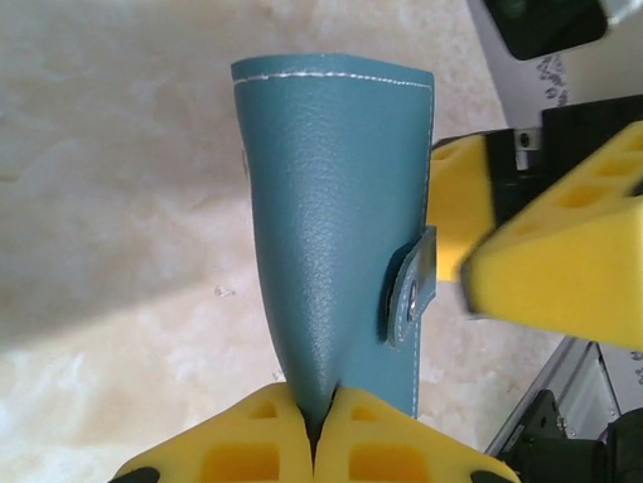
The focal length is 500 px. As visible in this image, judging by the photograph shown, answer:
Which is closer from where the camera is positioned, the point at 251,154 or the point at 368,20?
the point at 251,154

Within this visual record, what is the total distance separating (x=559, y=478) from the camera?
386 mm

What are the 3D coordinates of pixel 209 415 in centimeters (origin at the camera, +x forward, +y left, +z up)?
(22.9, 5.2, -8.1)

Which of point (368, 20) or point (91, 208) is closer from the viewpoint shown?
point (91, 208)

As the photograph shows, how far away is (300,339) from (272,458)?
0.058ft

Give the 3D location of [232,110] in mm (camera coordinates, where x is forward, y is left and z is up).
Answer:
(282, 51, 75)

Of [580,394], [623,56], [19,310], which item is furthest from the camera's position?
[580,394]

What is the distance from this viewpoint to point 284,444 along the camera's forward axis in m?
0.070

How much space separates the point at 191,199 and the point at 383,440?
7.79 inches

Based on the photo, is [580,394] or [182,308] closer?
[182,308]

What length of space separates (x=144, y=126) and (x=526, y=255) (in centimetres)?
19.3

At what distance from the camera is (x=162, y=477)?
6.1 centimetres

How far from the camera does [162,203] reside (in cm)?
23.5

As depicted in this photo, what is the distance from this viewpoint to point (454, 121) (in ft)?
1.644

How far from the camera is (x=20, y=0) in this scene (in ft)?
0.675

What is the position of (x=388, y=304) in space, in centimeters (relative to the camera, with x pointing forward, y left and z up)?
(10.5, -1.4, -1.3)

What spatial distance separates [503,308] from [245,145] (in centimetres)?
6.9

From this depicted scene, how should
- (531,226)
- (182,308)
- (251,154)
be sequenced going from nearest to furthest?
(251,154) < (531,226) < (182,308)

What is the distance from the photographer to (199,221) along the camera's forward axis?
0.249 m

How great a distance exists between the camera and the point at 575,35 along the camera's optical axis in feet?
0.514

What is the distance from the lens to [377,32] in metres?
0.428

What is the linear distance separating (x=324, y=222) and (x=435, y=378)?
1.063 feet

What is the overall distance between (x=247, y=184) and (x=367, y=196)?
199 mm
